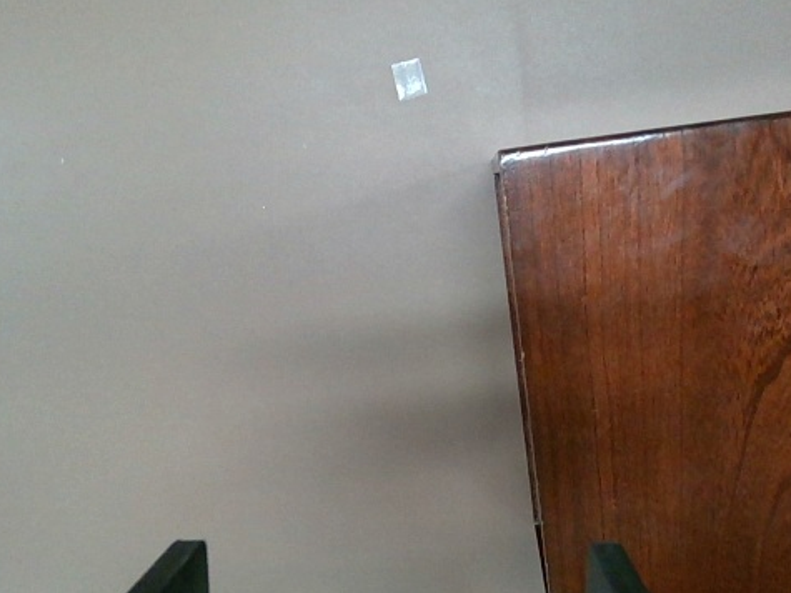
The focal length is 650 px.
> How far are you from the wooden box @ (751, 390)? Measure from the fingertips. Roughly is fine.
Approx. 27 centimeters.
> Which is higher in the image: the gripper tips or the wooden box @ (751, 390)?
The wooden box @ (751, 390).
